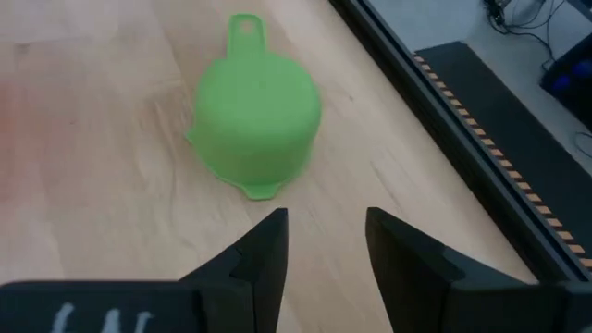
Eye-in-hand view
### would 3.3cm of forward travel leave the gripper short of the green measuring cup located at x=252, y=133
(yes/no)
yes

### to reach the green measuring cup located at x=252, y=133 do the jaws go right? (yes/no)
no

